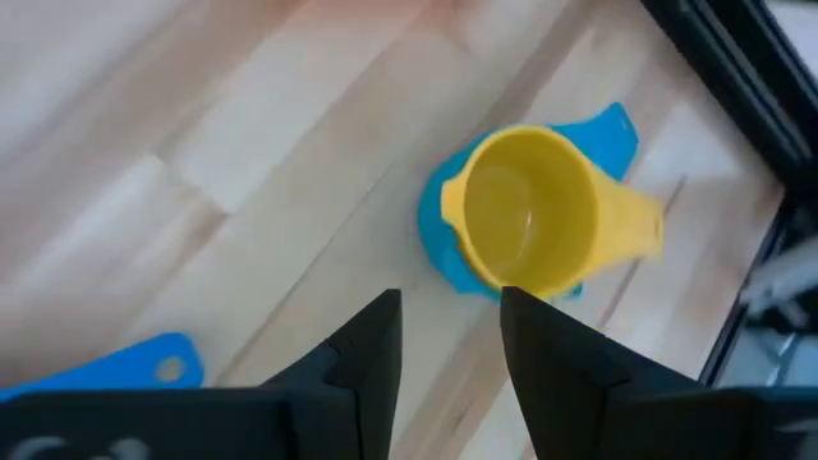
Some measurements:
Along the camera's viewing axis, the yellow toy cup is 238 millimeters out.
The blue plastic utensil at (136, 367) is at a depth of 156 millimeters.
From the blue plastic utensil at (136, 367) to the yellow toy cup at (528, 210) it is 201 millimeters.
